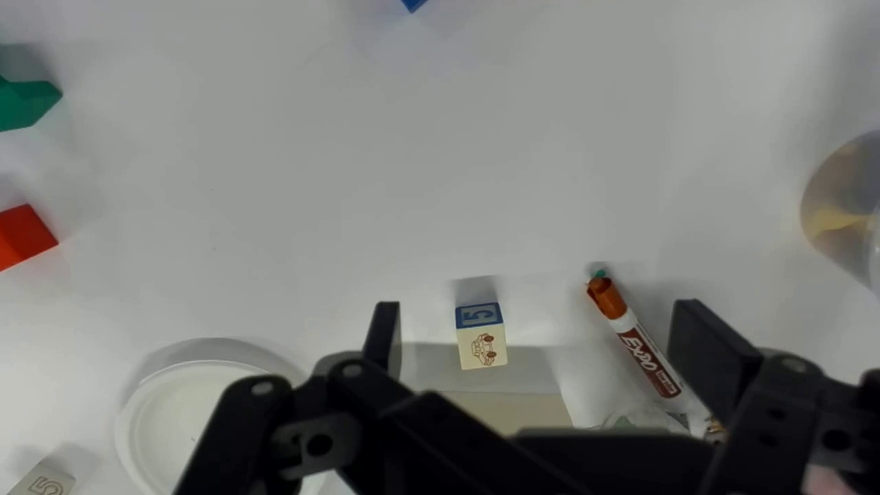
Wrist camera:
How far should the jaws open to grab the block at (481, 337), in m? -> 0.030 meters.
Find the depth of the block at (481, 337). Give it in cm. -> 31.4 centimeters.
